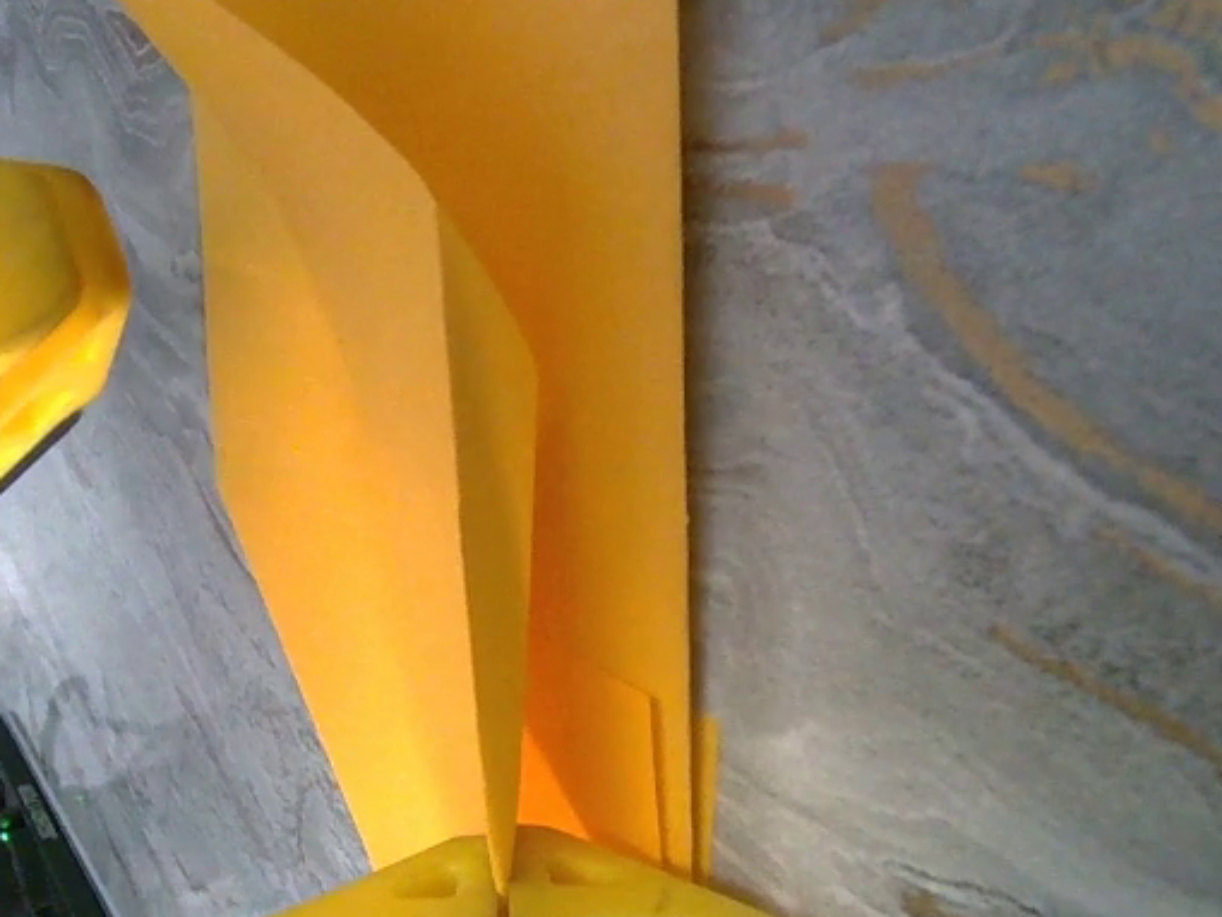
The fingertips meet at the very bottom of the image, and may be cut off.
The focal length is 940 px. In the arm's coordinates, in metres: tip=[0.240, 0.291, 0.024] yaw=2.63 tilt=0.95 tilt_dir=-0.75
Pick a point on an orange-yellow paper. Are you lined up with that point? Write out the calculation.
Orange-yellow paper: pixel (440, 126)
Going straight down, the gripper lands at: (578, 842)
Error right in the picture: about -0.011 m
Error up in the picture: about 0.072 m
Picture right, in the arm's axes = (cos(yaw), sin(yaw)) = (cos(2.63), sin(2.63)) = (-0.872, 0.490)
Picture up, in the arm's axes = (-sin(yaw), cos(yaw)) = (-0.490, -0.872)
Move = error right * picture right + error up * picture up = -0.011 * (-0.872, 0.490) + 0.072 * (-0.490, -0.872) = (-0.026, -0.068) m
Goal = tip + move = (0.240, 0.291) + (-0.026, -0.068) = (0.214, 0.223) m
Distance to move = sqrt((-0.026)^2 + (-0.068)^2) = 0.073 m
Lined up (within 0.02 m)? 0.073 >= 0.02, so no
